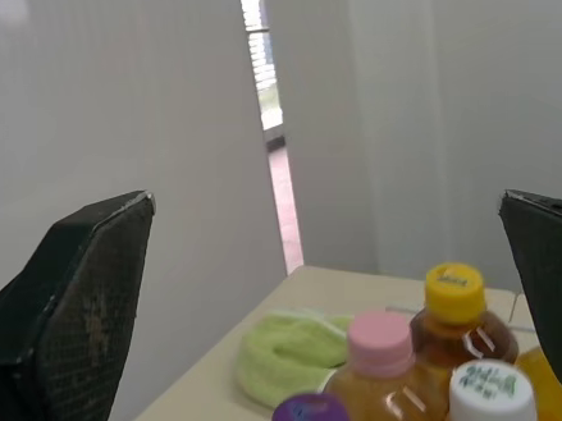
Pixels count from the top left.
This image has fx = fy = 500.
Can you estimate how wide the pink cap @ 380,352 actually is? (Unit: m) 0.028
What's the range from the camera to the pink cap @ 380,352? (Unit: m) 0.224
Estimate how far from the lens the white cap @ 494,416 is. (Unit: m) 0.181
